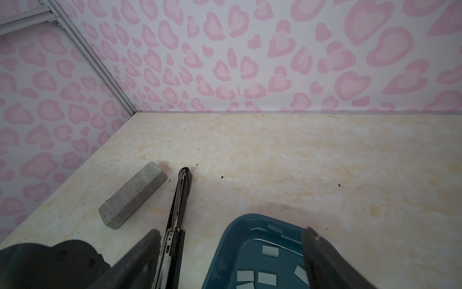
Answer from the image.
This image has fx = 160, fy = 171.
(1) Would pulling the grey block located at [129, 198] to the left bring it closer to the centre of the photo?
Solution: No.
(2) If the gripper slid straight sideways into the grey block located at [129, 198], which side of the grey block located at [129, 198], as the camera sees it, would not take the hit, right or left?
Solution: Left.
